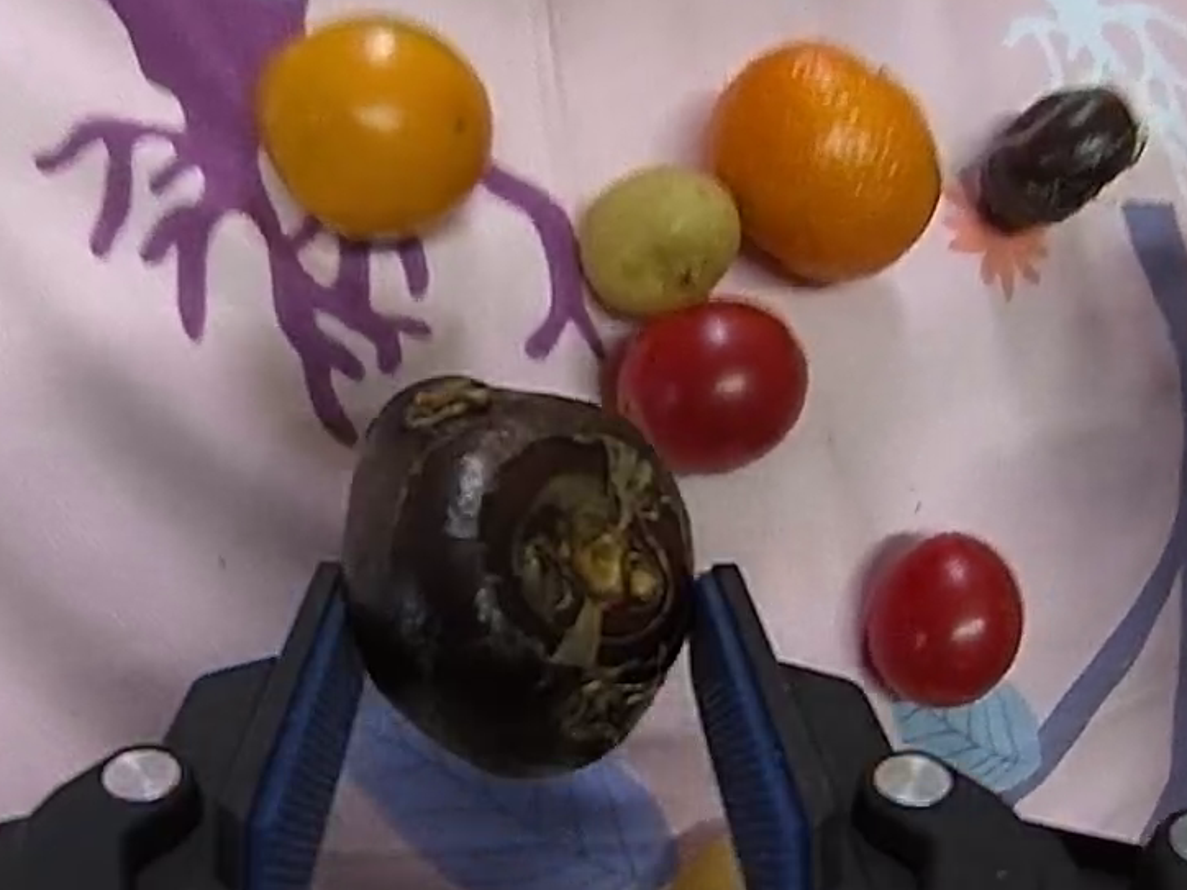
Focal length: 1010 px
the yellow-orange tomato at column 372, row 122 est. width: 3.7cm
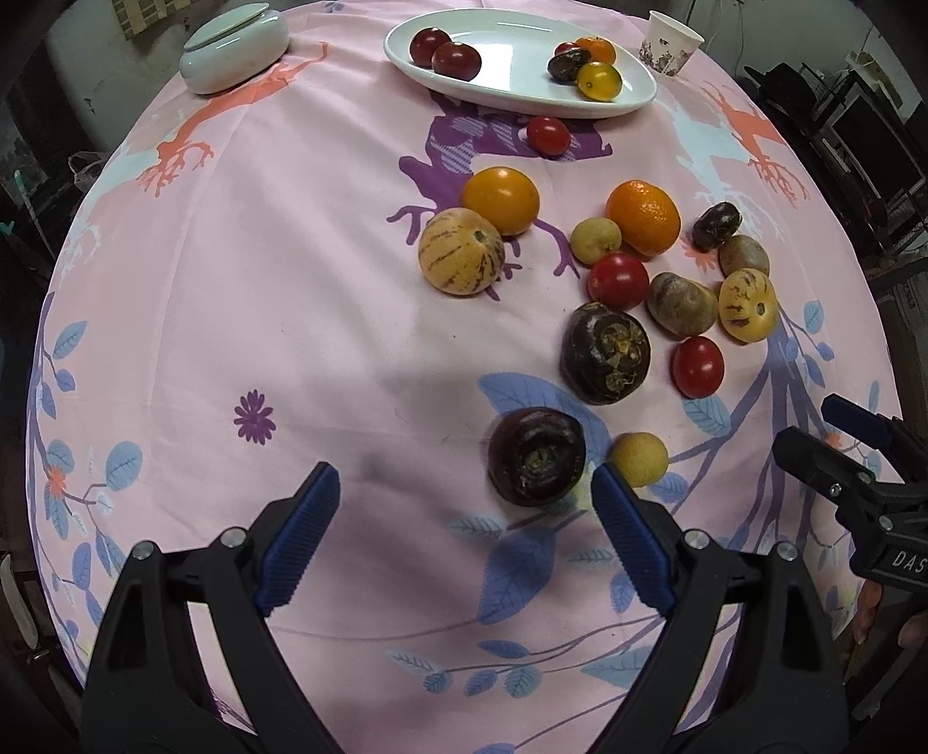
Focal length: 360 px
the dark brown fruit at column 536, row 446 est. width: 4.1cm
